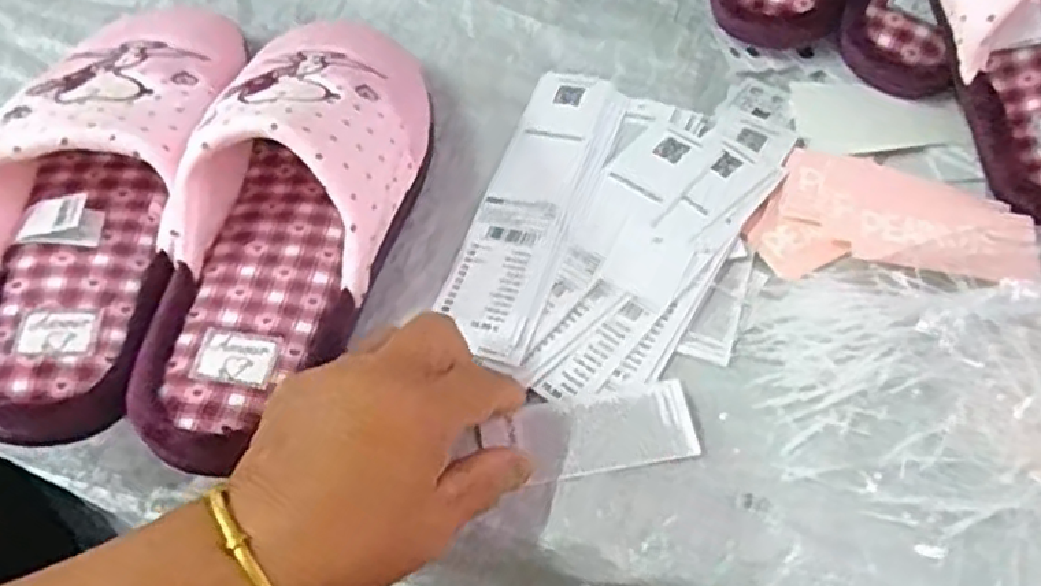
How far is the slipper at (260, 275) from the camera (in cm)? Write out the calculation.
Opposite edges: (369, 26), (160, 460)
Actual span across the line of sight ≈ 23.0 cm
Span in the image = √((369 - 160)² + (460 - 26)²) = 482 px
Focal length ≈ 850 px
Distance = focal length × actual span / span in the image = 850 × 23.0 / 482 = 40.6 cm
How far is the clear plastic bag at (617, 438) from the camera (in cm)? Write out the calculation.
Opposite edges: (511, 443), (690, 411)
Actual span across the line of sight ≈ 8.3 cm
Span in the image = √((690 - 511)² + (443 - 411)²) = 182 px
Distance = focal length × actual span / span in the image = 850 × 8.3 / 182 = 38.8 cm
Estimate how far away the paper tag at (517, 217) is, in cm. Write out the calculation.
Opposite edges: (588, 77), (473, 353)
Actual span across the line of sight ≈ 16.2 cm
Span in the image = √((588 - 473)² + (353 - 77)²) = 299 px
Distance = focal length × actual span / span in the image = 850 × 16.2 / 299 = 46.1 cm
